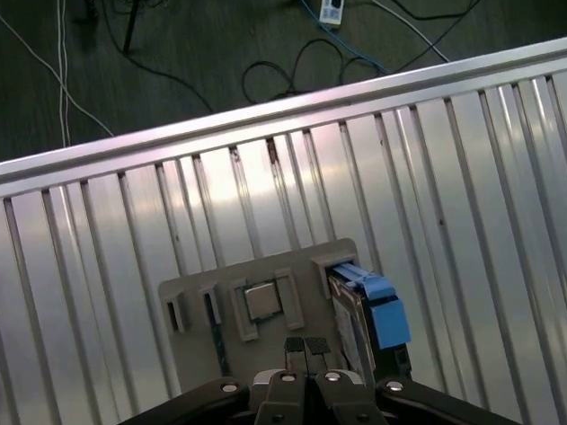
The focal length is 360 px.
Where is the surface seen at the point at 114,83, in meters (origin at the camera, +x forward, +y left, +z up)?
(1.220, 0.582, 0.446)

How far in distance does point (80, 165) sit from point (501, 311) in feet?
1.574

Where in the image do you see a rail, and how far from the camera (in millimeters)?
(266,114), 380 millimeters

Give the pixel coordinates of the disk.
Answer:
(377,307)

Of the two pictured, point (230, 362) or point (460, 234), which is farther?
point (460, 234)

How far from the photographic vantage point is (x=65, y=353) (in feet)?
1.181

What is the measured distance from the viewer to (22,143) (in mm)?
1199

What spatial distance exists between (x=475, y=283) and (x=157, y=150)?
0.368 meters

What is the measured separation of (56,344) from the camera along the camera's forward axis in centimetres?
36.0

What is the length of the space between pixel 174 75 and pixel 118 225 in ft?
3.305

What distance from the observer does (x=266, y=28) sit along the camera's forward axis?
1247mm

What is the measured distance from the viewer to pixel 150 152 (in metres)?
0.373

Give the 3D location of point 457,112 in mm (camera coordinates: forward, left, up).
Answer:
(391, -191, 109)

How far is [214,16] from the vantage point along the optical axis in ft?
4.062

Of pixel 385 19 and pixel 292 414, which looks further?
pixel 385 19

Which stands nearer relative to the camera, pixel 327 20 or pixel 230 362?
pixel 230 362

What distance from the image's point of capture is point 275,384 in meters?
0.109

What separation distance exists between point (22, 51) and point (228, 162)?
128.9 centimetres

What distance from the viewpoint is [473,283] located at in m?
0.384

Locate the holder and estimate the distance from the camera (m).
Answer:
(198,287), 0.361 m
